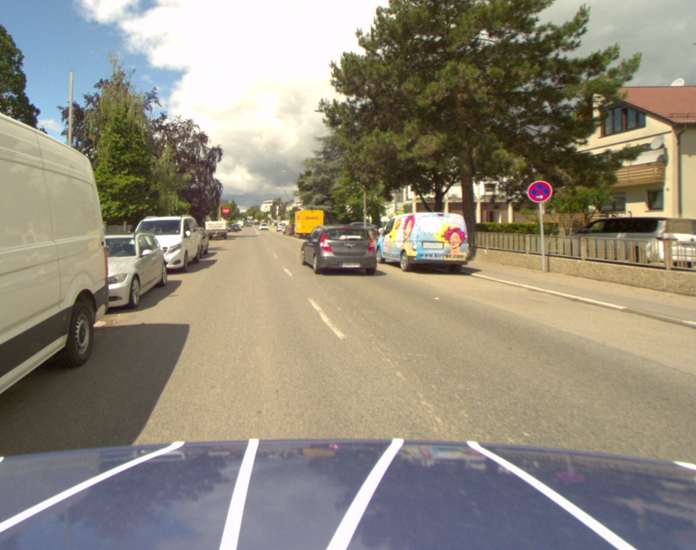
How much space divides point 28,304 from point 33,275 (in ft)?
0.94

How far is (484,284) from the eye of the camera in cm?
1273

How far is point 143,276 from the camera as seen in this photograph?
7.99m

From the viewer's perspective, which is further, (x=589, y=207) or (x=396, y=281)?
(x=589, y=207)

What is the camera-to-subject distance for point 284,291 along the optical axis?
10.1m

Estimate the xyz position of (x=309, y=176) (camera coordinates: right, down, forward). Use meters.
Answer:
(-4.88, -11.58, 49.70)

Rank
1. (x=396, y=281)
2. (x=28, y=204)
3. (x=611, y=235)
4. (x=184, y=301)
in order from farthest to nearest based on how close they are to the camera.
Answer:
(x=611, y=235) → (x=396, y=281) → (x=184, y=301) → (x=28, y=204)

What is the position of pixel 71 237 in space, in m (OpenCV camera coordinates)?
(-3.10, -0.39, 4.22)

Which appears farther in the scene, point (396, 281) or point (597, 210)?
point (597, 210)

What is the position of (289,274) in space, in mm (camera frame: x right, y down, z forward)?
(-1972, -23, 13359)

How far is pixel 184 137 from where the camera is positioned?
140ft

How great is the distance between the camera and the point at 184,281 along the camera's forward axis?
461 inches

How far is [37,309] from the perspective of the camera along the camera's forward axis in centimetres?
328

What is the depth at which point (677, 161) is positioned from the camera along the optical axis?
26949 millimetres

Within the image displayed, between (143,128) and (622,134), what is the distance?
28843 mm

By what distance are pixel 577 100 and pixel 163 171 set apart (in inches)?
743

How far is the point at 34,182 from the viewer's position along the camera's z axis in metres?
3.40

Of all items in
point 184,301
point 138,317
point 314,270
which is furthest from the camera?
point 314,270

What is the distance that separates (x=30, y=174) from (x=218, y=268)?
1217 centimetres

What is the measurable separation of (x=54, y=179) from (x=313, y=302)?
5.67 meters

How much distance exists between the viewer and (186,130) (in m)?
42.5

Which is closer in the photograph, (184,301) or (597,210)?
(184,301)

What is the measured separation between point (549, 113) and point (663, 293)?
33.1ft
